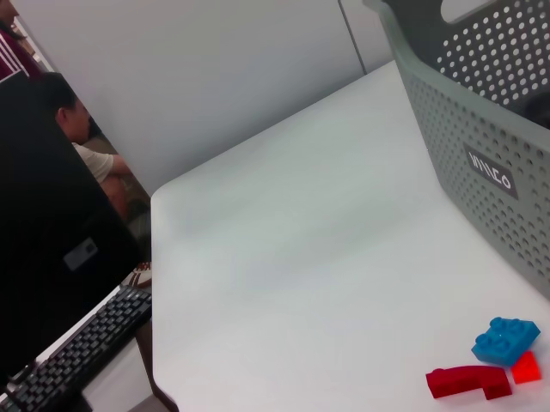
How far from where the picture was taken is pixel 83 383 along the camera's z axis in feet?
2.66

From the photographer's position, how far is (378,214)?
1.644 ft

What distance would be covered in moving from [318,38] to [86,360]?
608mm

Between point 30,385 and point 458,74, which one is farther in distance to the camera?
point 30,385

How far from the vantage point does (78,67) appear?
728mm

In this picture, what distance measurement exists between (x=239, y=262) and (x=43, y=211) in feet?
1.11

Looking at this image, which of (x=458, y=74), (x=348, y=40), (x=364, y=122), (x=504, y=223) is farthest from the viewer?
(x=348, y=40)

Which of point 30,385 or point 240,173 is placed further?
point 30,385

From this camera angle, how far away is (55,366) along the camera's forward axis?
0.85 m

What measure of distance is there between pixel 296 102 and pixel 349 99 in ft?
0.33

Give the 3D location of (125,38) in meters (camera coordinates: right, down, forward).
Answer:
(-0.210, -0.232, 0.712)

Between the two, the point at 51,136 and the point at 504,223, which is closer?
the point at 504,223

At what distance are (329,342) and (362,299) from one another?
1.80 inches

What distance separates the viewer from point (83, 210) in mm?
765

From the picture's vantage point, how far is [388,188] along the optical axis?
0.53m

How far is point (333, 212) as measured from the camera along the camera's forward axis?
0.54 meters

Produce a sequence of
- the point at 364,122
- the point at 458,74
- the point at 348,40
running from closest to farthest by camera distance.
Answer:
the point at 458,74 < the point at 364,122 < the point at 348,40

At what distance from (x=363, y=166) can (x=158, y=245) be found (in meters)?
0.27

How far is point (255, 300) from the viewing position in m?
0.48

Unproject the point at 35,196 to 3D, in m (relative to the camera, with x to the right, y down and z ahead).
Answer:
(-0.329, -0.016, 0.708)

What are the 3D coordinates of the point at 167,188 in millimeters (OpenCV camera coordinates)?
(-165, -30, 762)

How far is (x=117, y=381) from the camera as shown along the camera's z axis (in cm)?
79.4

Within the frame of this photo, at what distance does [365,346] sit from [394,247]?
4.04 inches
